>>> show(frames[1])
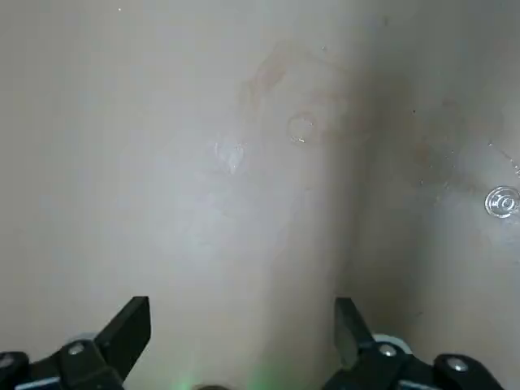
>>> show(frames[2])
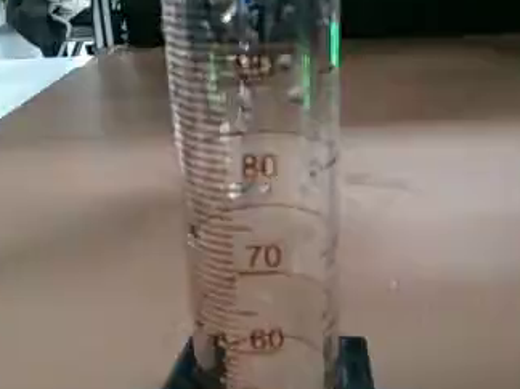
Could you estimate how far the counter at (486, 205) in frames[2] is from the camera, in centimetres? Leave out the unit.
53.8
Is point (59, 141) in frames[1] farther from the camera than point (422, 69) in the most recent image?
no
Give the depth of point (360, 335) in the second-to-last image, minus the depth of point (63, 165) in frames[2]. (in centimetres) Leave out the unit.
-60.2
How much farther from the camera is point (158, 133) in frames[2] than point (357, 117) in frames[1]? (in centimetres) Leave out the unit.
25.1
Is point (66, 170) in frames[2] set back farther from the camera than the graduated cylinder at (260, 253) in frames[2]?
yes
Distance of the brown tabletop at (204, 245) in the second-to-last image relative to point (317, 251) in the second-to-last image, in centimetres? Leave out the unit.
22.5
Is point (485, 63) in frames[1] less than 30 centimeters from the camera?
no
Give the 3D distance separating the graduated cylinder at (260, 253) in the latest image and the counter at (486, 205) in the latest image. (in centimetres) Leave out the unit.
46.8
